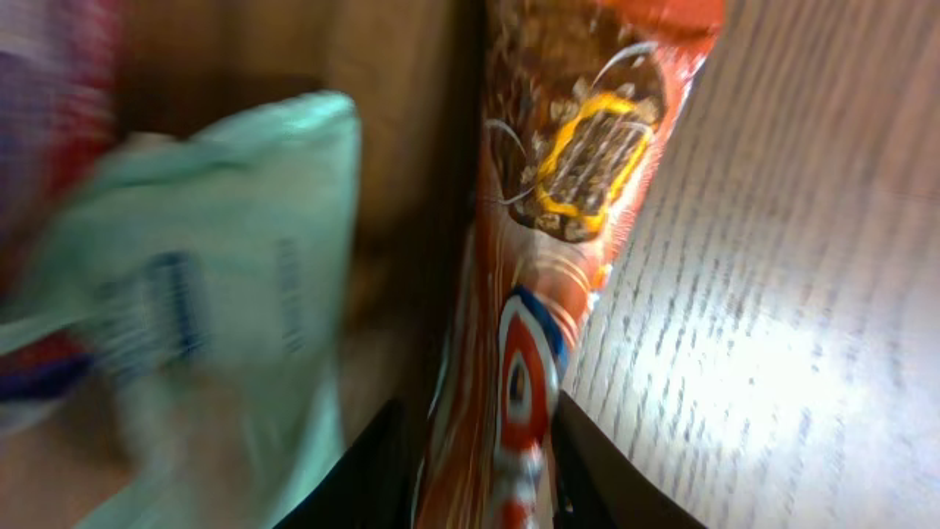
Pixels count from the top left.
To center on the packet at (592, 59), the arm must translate right.
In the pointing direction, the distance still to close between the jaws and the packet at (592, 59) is 2.5 centimeters.
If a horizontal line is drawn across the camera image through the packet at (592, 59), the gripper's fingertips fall below it.
